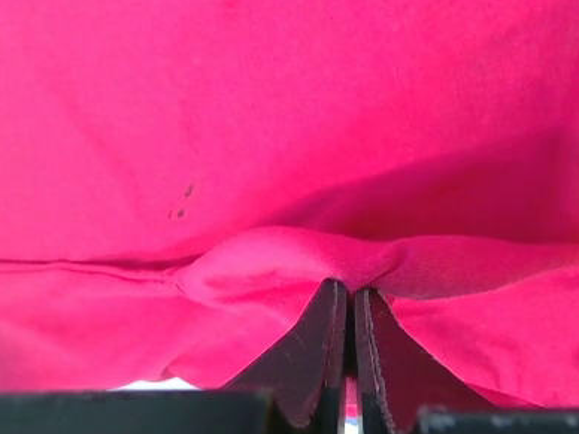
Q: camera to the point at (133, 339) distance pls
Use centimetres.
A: around 34.2 centimetres
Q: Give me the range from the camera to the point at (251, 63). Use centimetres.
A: around 24.0 centimetres
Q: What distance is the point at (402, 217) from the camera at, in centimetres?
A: around 23.4 centimetres
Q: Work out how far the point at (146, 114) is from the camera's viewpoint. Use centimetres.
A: around 28.0 centimetres
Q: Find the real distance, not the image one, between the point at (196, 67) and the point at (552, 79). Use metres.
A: around 0.145 metres
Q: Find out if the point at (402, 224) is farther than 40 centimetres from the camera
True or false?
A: false
